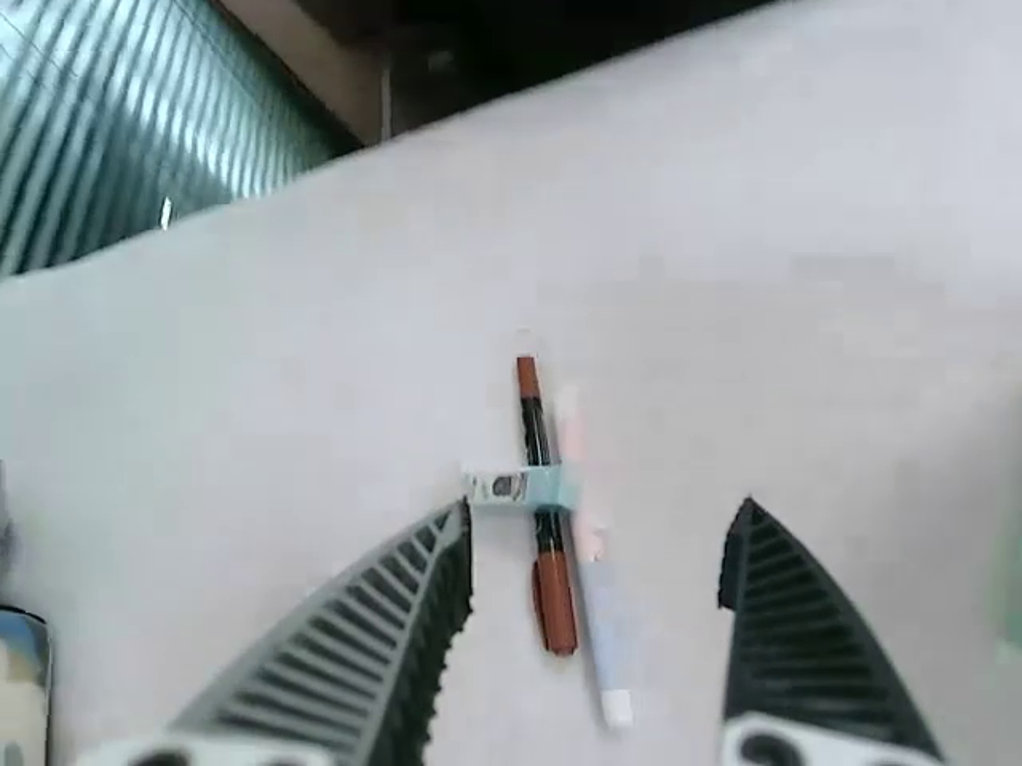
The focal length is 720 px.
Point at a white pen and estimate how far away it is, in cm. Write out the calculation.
Pixel: (591, 525)
Endpoints: (570, 386), (620, 728)
Span in the image = √((620 − 570)² + (728 − 386)²) = 346 px
Actual span ≈ 15.0 cm
Depth = focal length × actual span ÷ span in the image = 720 × 15.0 ÷ 346 = 31.2 cm
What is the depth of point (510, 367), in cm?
37.1
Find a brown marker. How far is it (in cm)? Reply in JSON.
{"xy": [551, 586], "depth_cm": 30.4}
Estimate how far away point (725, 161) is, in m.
0.374
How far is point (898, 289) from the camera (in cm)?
30.5
